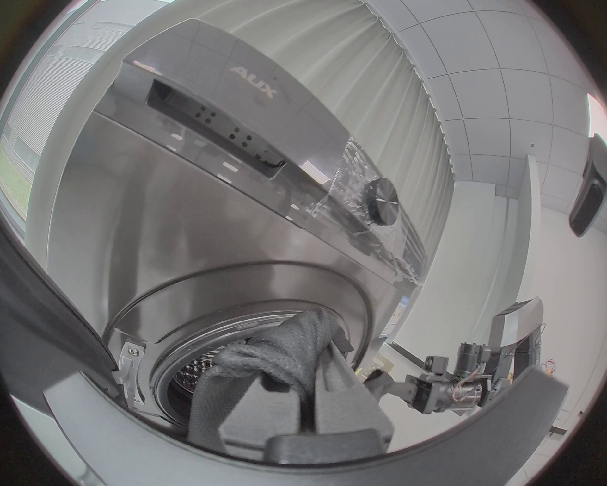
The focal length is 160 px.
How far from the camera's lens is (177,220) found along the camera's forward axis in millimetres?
100

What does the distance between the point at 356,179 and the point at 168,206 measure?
0.571ft

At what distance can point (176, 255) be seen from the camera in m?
0.106

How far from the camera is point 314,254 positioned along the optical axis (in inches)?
6.49

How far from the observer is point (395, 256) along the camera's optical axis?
0.234 m

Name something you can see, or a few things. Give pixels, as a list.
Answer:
- black garment (277,361)

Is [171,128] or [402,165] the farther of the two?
[402,165]

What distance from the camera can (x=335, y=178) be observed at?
5.78 inches

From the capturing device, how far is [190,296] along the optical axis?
122 millimetres

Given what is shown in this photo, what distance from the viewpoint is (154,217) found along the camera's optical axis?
9.1 cm

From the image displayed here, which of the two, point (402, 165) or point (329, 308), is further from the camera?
point (402, 165)

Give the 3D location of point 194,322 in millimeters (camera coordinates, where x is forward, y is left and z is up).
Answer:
(130, 103, -77)

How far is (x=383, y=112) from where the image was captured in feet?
2.817

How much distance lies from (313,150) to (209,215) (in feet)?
0.329

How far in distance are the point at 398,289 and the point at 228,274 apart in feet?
1.011

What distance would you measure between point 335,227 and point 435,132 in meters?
2.265

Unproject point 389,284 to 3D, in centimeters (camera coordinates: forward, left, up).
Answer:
(26.4, -15.3, -7.5)
